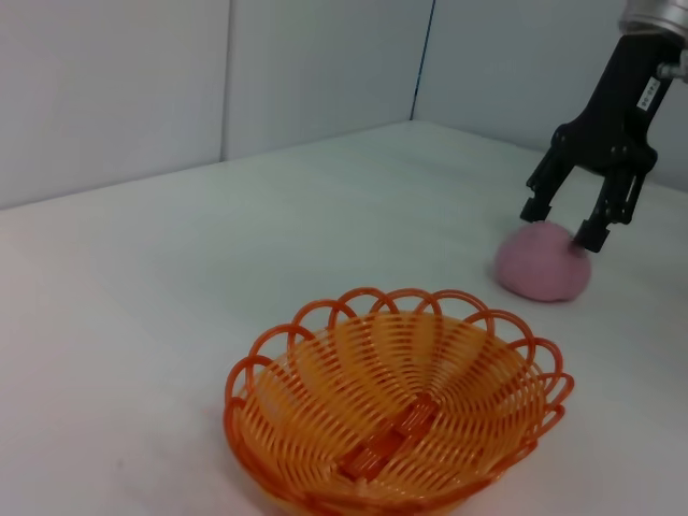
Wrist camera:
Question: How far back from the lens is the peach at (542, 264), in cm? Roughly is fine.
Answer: Roughly 43 centimetres.

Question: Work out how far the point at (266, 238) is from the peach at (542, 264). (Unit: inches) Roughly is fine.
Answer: About 8 inches, straight-line.

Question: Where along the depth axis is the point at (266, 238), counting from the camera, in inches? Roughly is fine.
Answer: Around 19 inches.

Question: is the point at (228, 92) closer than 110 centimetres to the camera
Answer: yes

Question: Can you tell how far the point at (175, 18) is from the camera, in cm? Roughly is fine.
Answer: 52 centimetres or so.

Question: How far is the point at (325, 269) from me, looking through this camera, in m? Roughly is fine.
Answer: 0.45 metres or so.

